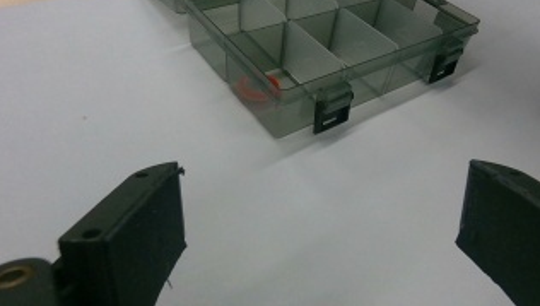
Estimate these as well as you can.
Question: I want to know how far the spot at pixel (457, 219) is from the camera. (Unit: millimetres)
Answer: 208 millimetres

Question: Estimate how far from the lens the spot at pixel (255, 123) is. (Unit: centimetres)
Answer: 24.9 centimetres

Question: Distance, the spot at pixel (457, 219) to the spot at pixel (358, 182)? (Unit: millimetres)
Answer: 61 millimetres

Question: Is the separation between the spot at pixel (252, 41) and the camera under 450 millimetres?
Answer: yes

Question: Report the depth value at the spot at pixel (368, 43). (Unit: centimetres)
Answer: 26.5 centimetres

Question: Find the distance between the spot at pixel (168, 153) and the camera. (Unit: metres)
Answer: 0.227 metres

